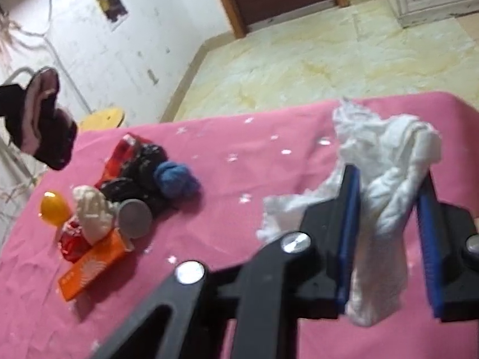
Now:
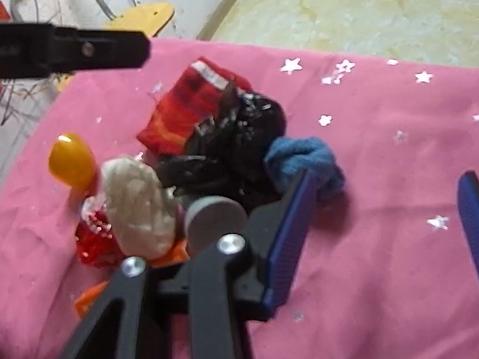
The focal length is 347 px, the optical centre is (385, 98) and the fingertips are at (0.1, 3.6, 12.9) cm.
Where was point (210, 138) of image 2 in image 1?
[127, 169]
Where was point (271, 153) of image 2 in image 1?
[157, 171]
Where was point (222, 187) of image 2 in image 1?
[135, 194]
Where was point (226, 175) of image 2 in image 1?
[137, 188]
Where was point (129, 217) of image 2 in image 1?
[86, 211]
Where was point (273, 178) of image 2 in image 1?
[160, 186]
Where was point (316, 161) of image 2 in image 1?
[176, 171]
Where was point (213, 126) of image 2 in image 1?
[130, 163]
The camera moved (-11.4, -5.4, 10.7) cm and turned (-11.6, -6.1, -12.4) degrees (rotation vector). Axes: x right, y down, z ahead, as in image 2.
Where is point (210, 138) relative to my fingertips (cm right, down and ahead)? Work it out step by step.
In image 1: (127, 169)
Lens distortion: noticeable, but triangulation still works here
Without the rotation = (127, 169) rotated by (11.6, 6.1, 12.4) degrees = (180, 47)
Disparity in y = 47 - 138 = -91 px
Pixels from centre = 47 - 98 = -51 px
Depth = (focal length * move down - pixels from centre * move ahead) / disparity = (347 * (-5.4) - (-51) * 10.7) / (-91) = (-1873.8 - (-545.7)) / (-91) = -1328.1 / (-91) = 14.6 cm
Right of the camera ≈ -8.2 cm
Down from the camera ≈ 1.9 cm
Offset = (right, down, depth) - fingertips = (-8.2, 1.9, 14.6) - (0.1, 3.6, 12.9) = (-8.3, -1.7, 1.7) cm
If I closed now, would that point be between the fingertips? no
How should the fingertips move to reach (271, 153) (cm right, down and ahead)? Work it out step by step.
In image 1: (157, 171)
Lens distortion: noticeable, but triangulation still works here
Without the rotation = (157, 171) rotated by (11.6, 6.1, 12.4) degrees = (206, 55)
Disparity in y = 55 - 153 = -98 px
Pixels from centre = 55 - 98 = -43 px
Depth = (focal length * move down - pixels from centre * move ahead) / disparity = (347 * (-5.4) - (-43) * 10.7) / (-98) = (-1873.8 - (-460.1)) / (-98) = -1413.7 / (-98) = 14.4 cm
Right of the camera ≈ -5.0 cm
Down from the camera ≈ 2.4 cm
Offset = (right, down, depth) - fingertips = (-5.0, 2.4, 14.4) - (0.1, 3.6, 12.9) = (-5.1, -1.2, 1.5) cm
If I closed now, would that point be between the fingertips? no
